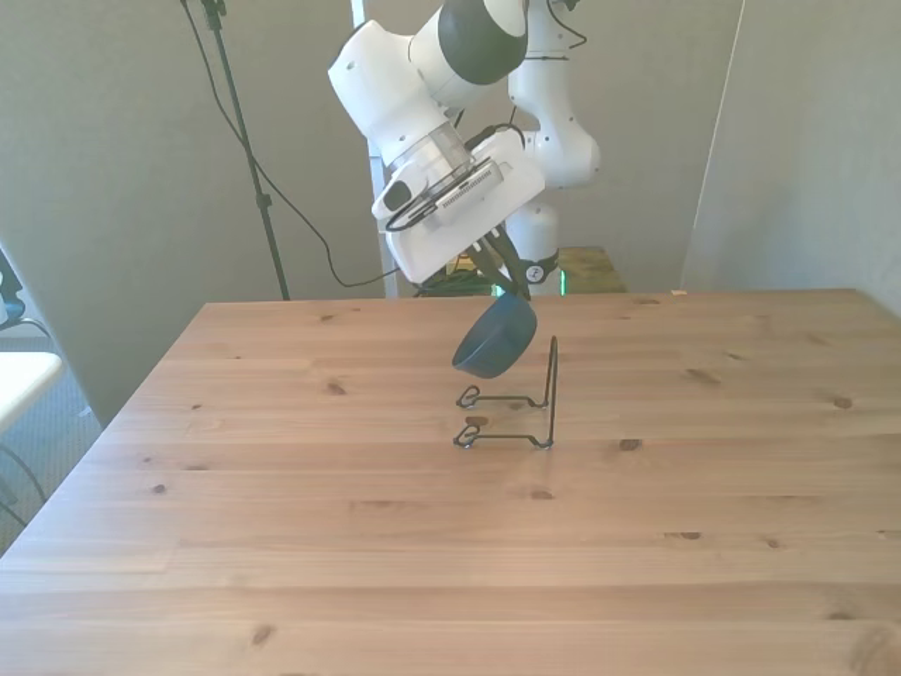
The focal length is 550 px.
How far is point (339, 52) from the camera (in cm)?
56.4
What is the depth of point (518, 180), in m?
0.638
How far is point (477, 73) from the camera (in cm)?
57.8
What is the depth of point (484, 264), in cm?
65.4
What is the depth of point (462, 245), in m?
0.638
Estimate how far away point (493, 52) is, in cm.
55.8
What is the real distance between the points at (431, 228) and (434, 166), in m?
0.070
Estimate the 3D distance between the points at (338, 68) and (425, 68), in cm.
9.6
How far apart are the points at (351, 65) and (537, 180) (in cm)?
23.7
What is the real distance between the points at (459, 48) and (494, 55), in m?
0.036
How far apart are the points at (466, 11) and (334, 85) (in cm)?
15.5
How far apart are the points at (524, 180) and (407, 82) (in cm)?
16.8
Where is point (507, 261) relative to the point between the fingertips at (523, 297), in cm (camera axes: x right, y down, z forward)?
-2.2, -4.2, -2.4
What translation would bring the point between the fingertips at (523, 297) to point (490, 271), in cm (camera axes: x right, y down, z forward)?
-4.2, -3.0, -2.6
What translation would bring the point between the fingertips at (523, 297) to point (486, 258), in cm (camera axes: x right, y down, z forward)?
-4.7, -4.5, -3.0
